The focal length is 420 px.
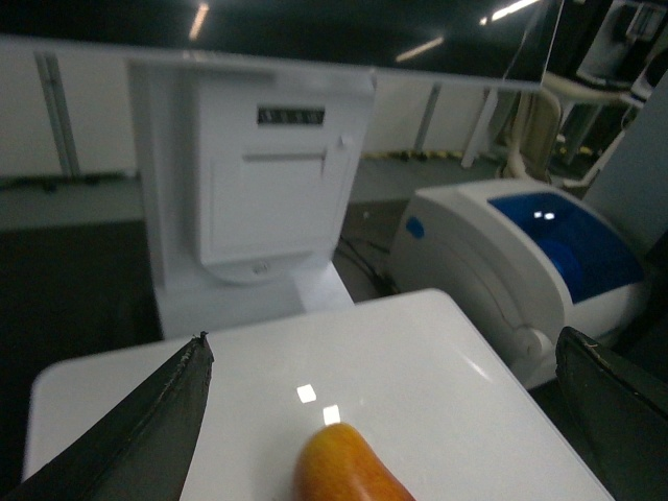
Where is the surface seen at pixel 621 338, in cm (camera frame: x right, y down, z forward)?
(32.7, 9.4, 49.2)

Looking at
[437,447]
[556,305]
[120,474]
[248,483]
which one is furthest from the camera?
[556,305]

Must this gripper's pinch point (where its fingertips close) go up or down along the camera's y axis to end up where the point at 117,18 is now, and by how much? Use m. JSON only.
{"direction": "up", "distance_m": 0.136}

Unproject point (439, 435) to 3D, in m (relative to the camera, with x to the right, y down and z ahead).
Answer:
(0.073, 0.135, 0.320)

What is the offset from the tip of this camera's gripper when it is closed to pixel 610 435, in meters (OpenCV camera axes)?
(0.044, 0.012, -0.017)

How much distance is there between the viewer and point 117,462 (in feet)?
0.217

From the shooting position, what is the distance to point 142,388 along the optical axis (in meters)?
0.080

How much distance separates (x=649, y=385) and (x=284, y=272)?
0.369m

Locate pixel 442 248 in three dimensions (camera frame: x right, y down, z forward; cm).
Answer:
(10.3, -1.1, 44.0)

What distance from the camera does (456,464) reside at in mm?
306

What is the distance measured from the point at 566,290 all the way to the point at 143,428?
0.382 meters

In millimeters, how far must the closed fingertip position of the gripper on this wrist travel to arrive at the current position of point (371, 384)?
254

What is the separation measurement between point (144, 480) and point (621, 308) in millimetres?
470

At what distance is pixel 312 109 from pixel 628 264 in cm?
35.8

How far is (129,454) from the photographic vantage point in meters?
0.069

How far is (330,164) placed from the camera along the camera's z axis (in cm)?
32.4

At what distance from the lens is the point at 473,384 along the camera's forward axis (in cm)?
36.3

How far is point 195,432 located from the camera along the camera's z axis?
0.298 feet

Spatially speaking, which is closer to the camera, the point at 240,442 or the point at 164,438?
the point at 164,438

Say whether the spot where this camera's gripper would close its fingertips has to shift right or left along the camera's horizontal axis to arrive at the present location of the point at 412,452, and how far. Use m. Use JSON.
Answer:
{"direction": "right", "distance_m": 0.041}

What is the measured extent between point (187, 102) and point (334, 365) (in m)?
0.223

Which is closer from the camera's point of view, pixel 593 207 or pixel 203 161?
pixel 203 161

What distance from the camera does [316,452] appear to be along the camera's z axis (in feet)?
0.797

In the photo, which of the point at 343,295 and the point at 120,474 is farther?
the point at 343,295

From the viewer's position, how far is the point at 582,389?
8.9cm

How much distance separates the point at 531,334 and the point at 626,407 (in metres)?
0.316

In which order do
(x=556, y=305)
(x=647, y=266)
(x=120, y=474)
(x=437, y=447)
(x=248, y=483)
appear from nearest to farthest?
(x=120, y=474)
(x=248, y=483)
(x=437, y=447)
(x=556, y=305)
(x=647, y=266)
